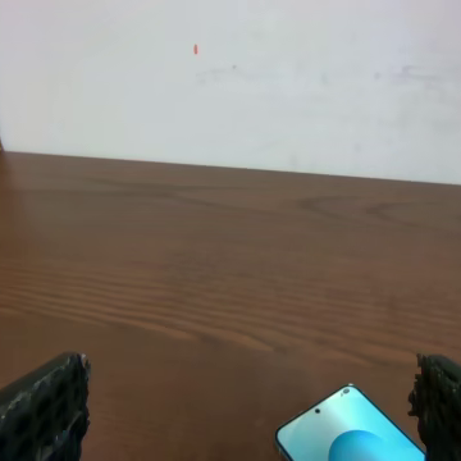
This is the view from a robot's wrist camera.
Counting only the direction the gripper points, the phone is ahead of the jaw tips by 0.10 m.
Laterally, the phone lies away from the gripper tips by 0.06 m right.
To face the phone head-on, the arm should shift in its camera frame down.
